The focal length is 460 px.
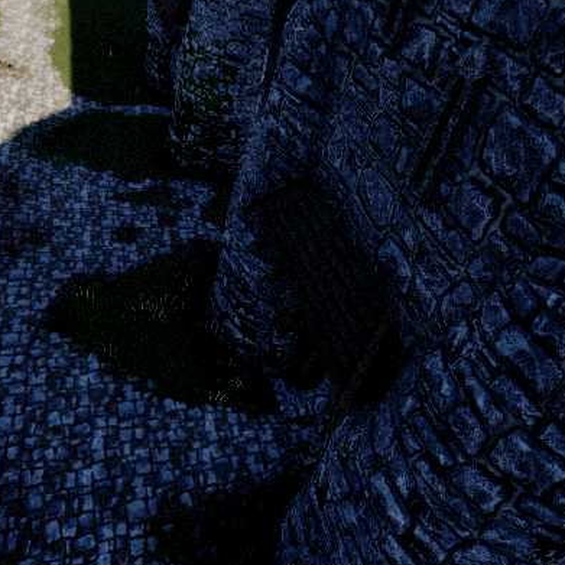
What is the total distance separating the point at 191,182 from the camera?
21.5 meters

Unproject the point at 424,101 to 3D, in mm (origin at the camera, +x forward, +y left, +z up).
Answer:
(6901, -2121, 2650)

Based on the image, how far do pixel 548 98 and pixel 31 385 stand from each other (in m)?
12.8

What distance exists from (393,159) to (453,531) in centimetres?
563

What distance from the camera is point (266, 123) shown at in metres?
11.4

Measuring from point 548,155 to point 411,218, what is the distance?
8.17ft

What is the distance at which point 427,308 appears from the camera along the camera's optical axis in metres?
6.97

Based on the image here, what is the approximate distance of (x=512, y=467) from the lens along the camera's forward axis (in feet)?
16.4

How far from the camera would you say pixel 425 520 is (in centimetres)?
607

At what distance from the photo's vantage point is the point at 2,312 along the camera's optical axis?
13.8 metres

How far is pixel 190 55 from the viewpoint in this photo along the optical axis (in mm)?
19944

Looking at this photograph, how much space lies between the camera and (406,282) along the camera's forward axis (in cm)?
743

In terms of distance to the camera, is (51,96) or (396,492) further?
(51,96)

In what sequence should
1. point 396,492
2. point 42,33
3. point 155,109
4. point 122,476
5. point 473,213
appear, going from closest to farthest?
point 473,213 → point 396,492 → point 122,476 → point 155,109 → point 42,33

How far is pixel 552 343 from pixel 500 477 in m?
1.81

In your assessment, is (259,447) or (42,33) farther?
(42,33)

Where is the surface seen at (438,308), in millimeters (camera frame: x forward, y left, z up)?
(6721, -2335, -403)

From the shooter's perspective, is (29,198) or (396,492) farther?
(29,198)

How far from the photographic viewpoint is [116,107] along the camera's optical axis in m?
25.3

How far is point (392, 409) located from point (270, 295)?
661 cm

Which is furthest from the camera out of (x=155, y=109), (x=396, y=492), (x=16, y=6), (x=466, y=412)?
(x=16, y=6)

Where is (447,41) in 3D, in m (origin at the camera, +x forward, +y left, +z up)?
(6.41, -2.28, 3.28)

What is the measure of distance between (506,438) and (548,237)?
2305mm
